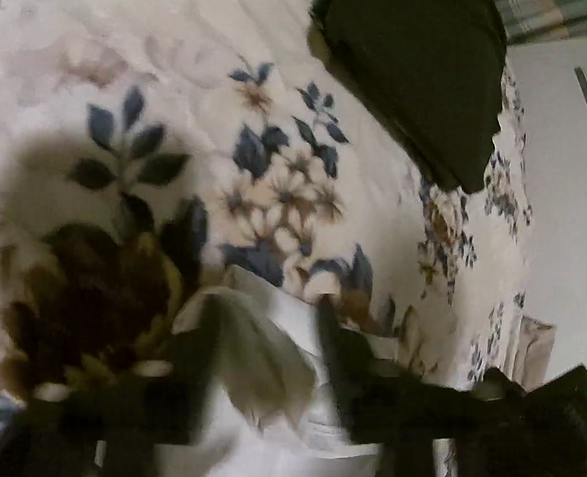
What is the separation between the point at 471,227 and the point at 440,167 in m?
0.17

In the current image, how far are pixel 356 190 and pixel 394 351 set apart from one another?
16.4 centimetres

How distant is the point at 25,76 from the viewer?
0.422ft

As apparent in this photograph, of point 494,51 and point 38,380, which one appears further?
point 494,51

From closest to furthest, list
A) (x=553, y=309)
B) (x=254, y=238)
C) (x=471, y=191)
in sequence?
(x=254, y=238) < (x=471, y=191) < (x=553, y=309)

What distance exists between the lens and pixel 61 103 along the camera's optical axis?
145mm

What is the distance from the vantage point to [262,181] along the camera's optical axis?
23.5cm

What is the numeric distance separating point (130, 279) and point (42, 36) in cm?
15.6

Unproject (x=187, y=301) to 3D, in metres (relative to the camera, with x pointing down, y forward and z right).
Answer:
(0.038, 0.192, -0.062)

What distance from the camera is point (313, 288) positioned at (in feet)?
0.85

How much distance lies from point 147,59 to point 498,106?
439mm

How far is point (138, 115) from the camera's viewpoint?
17.6 cm

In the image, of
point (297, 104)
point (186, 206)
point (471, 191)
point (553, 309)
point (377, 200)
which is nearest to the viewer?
point (186, 206)

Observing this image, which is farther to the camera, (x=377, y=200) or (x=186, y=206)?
(x=377, y=200)

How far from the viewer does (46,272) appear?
139mm

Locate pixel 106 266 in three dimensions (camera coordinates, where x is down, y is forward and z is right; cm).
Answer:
(1.6, 16.1, -9.8)

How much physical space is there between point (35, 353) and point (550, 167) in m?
1.32

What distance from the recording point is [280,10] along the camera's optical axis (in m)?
0.26

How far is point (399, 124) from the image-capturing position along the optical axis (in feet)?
1.13

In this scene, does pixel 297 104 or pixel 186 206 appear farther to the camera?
pixel 297 104

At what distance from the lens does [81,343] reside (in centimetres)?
14.8

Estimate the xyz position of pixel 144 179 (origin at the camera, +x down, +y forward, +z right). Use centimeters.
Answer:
(-3.3, 17.9, -8.4)

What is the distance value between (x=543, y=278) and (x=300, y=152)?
3.170 feet
